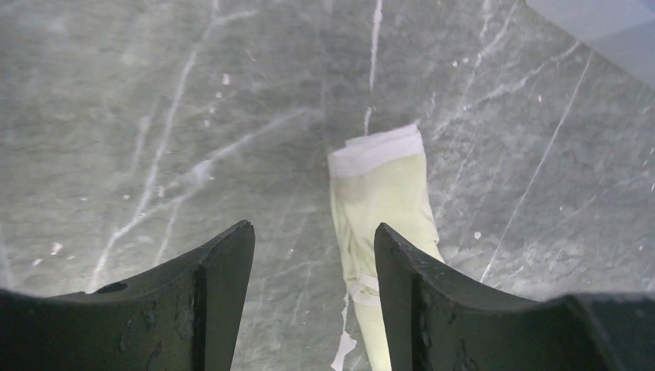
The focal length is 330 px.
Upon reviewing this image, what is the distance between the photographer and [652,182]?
350 mm

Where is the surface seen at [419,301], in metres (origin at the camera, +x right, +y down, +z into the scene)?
(0.022, 0.027, 0.079)

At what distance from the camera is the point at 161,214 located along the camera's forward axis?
8.41 inches

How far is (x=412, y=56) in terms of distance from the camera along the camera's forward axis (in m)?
0.249

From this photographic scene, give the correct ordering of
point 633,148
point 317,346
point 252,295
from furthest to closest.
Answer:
point 633,148, point 317,346, point 252,295

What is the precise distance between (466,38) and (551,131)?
121 mm

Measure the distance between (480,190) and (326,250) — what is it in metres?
0.143

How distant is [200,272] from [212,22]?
6.91 inches

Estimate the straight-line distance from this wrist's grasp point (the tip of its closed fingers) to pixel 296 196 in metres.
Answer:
0.091

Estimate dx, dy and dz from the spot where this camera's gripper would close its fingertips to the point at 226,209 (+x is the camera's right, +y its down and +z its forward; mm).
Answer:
(-61, -3, 76)

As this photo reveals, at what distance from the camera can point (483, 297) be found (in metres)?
0.069

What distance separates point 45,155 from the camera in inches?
7.49

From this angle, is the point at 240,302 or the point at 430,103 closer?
the point at 240,302

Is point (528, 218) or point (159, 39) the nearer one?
point (159, 39)

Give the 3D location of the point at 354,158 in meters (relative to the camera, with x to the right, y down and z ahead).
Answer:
(0.020, -0.020, 0.231)

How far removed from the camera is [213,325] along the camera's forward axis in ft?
0.318

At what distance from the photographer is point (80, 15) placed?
18.6cm

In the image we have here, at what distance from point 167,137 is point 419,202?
178 millimetres

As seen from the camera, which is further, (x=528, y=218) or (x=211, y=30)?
(x=528, y=218)

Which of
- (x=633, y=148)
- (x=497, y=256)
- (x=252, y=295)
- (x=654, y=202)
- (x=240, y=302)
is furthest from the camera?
(x=654, y=202)

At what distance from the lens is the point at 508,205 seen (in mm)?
296

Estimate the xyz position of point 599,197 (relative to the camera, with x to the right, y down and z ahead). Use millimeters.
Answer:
(272, 10, 329)

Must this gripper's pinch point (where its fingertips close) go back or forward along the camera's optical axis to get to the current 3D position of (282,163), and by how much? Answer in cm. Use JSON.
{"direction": "forward", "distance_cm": 8.2}

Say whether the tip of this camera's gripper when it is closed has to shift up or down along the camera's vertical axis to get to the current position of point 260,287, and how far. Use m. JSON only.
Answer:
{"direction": "down", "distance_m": 0.054}

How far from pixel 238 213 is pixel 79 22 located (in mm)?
143

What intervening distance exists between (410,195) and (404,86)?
0.268ft

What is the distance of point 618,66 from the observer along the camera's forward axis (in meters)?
0.310
